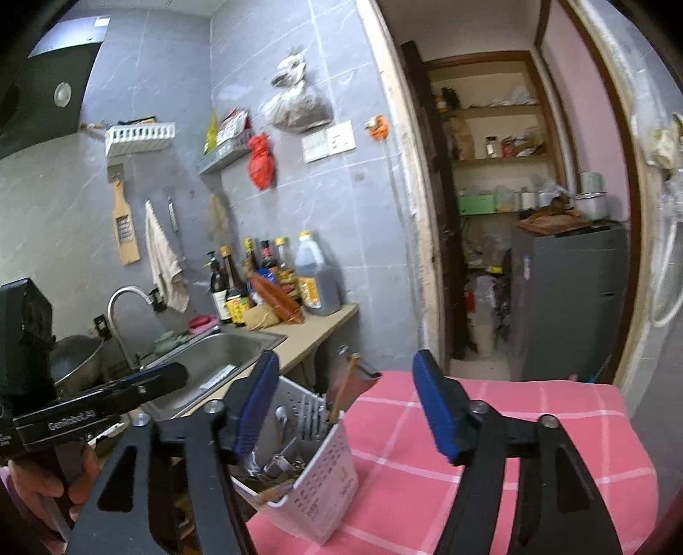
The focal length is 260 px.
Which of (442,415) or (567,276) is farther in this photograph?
(567,276)

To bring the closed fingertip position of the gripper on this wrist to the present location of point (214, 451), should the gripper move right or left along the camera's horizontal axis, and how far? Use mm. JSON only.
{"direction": "left", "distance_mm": 36}

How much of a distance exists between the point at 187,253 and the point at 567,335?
1568 millimetres

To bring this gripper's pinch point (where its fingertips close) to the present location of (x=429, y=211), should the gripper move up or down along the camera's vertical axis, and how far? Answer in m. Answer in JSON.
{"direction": "up", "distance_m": 0.241}

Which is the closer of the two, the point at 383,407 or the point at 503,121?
the point at 383,407

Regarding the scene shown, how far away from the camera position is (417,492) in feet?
0.755

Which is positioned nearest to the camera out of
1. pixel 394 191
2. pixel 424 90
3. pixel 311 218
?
pixel 394 191

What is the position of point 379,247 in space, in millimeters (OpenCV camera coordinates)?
(102, -114, 728)

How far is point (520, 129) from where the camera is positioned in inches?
51.40

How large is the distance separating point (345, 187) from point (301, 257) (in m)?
0.244

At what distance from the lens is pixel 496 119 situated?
4.503 feet

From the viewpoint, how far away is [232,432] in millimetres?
67

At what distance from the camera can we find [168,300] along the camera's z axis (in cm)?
72.8

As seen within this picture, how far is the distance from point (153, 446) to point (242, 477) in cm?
17.1

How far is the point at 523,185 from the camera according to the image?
1.446 meters

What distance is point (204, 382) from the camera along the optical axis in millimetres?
745

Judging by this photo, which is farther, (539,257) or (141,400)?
(539,257)

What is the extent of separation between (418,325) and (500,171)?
151.6cm

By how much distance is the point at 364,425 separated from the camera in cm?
35.5

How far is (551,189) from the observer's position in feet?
4.010

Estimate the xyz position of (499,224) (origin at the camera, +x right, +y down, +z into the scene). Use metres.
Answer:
(1.112, -0.450, 1.595)

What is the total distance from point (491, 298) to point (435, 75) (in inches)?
64.96

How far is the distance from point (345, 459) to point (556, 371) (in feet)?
3.862

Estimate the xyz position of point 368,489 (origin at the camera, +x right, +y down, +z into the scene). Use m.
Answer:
(0.031, 0.245, 0.252)

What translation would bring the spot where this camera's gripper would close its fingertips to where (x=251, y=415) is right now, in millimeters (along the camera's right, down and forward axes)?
(-33, 8, -49)

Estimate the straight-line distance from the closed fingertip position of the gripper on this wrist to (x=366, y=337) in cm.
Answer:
74.1

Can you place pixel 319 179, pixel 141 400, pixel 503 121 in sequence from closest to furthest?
pixel 141 400 < pixel 319 179 < pixel 503 121
